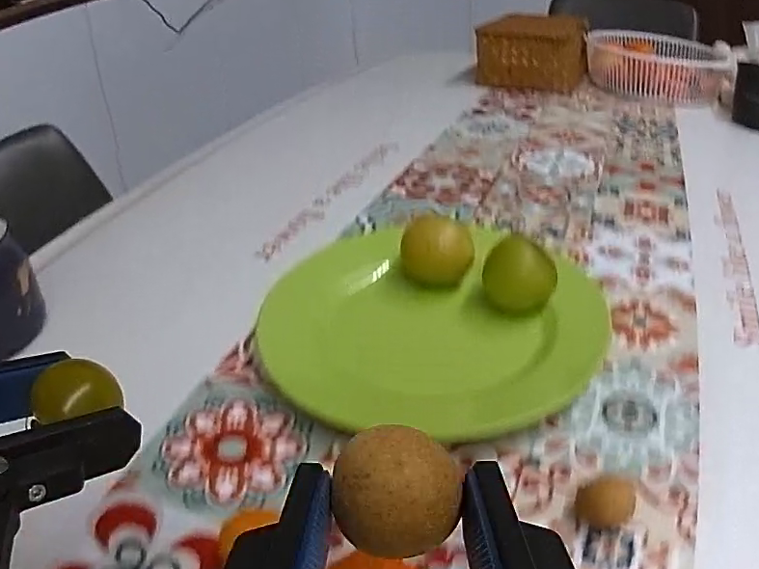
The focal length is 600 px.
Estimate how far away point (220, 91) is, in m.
1.41
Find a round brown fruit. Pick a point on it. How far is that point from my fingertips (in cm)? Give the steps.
Where the fingertips would meet: pixel (402, 483), depth ≈ 12.9 cm
Round brown fruit: pixel (398, 491), depth ≈ 10.9 cm
Ahead = object depth − fingertip depth = 10.9 − 12.9 = -2.0 cm
Right of the fingertips ≈ -0.1 cm
Down from the fingertips ≈ -0.4 cm
Distance = √(ahead² + right² + down²) = √((-2.0)² + (-0.1)² + (-0.4)²) = 2.0 cm
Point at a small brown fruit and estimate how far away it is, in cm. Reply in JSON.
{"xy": [606, 502], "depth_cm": 24.5}
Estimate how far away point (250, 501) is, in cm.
28.1
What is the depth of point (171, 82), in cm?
124.7
